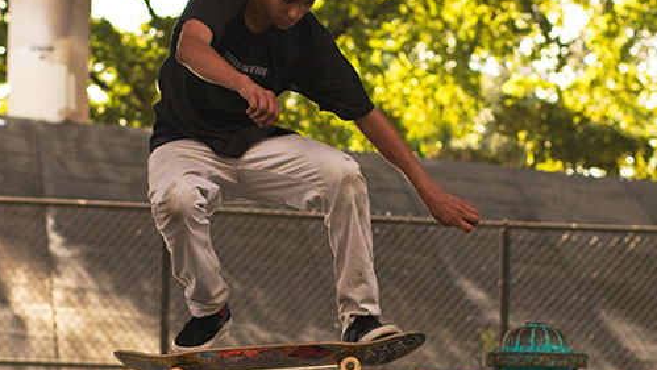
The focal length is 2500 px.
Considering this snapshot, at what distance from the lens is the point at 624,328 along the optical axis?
26.0 meters

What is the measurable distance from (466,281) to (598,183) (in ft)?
25.5

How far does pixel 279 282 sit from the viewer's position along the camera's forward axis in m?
25.1

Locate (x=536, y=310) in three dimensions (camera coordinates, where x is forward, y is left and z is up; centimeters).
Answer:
(2583, -215, -129)

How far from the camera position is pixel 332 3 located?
49751 mm

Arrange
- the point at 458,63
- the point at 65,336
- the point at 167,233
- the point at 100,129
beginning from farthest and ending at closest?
the point at 458,63
the point at 100,129
the point at 65,336
the point at 167,233

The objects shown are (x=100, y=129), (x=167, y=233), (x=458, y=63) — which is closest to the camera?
(x=167, y=233)

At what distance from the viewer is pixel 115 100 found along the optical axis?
5077cm

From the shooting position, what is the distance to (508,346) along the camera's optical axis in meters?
11.0

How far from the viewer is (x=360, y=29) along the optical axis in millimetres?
50385

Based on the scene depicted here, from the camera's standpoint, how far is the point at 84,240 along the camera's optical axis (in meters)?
25.5

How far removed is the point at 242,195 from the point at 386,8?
3911 cm

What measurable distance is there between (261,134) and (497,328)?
1475 centimetres

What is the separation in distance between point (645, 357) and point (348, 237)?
15228 millimetres

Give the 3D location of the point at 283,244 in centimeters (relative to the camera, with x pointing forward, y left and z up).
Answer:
(2596, 47, -62)

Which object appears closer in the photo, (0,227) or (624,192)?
(0,227)

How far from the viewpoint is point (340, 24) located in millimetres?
49721

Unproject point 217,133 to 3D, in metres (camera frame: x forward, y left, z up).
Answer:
(10.58, 0.47, 0.22)

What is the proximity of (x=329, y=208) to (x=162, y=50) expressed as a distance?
127 feet

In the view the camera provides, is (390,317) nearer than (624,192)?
Yes

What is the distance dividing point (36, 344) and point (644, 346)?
21.7 feet

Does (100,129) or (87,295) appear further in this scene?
(100,129)

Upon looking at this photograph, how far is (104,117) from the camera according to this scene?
50.5 metres
